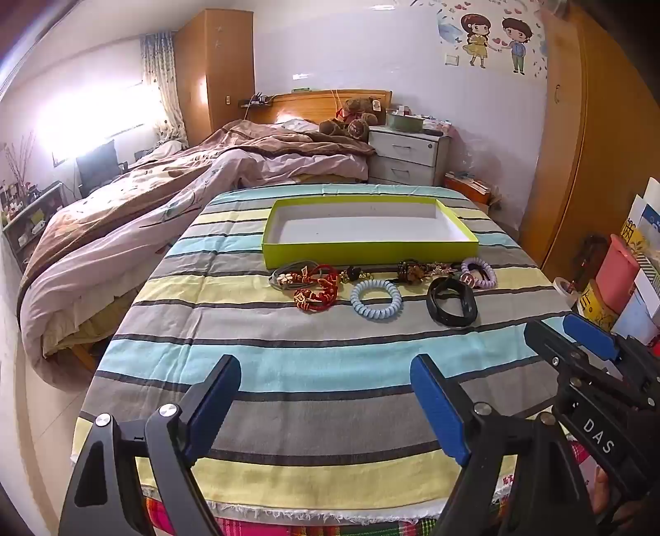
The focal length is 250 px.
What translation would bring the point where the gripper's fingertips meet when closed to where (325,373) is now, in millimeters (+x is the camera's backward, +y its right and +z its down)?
(-63, -1, 33)

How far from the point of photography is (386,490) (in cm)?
12.1

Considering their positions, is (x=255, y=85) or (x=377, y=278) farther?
(x=255, y=85)

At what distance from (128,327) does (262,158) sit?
2.953 ft

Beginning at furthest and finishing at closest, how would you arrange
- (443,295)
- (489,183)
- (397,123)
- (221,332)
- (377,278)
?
(489,183) → (397,123) → (377,278) → (443,295) → (221,332)

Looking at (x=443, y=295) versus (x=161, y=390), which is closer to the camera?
(x=161, y=390)

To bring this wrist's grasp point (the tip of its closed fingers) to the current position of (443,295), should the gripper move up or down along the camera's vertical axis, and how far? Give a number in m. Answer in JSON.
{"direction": "up", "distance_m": 0.028}

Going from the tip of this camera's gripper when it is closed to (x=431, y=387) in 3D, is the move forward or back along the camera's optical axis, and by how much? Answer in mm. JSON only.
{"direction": "back", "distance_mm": 39}

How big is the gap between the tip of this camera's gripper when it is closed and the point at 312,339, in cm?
9.2

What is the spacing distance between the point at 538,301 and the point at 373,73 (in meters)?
1.942

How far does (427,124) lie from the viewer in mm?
1137

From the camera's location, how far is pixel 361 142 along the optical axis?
49.42 inches

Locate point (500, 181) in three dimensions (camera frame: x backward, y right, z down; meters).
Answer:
(-1.278, 1.145, -0.708)

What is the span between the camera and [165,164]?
143.0 centimetres

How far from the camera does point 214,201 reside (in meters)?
0.501

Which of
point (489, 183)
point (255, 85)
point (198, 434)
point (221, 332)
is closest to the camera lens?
point (198, 434)

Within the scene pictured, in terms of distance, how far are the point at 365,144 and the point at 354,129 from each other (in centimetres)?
10.7

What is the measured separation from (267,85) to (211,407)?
277.4cm

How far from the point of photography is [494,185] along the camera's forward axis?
1320mm

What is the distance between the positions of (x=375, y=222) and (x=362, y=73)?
5.985 feet

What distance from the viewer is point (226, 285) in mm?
276

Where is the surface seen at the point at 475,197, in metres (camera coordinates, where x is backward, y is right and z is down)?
(-1.272, 0.898, -0.550)

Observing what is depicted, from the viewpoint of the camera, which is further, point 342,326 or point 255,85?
point 255,85

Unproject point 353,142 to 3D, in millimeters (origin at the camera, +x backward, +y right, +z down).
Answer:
(-1253, 149, -823)

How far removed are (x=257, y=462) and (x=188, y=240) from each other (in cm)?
34.7

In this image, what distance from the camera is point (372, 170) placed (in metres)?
1.337

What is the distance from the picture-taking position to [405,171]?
4.055 ft
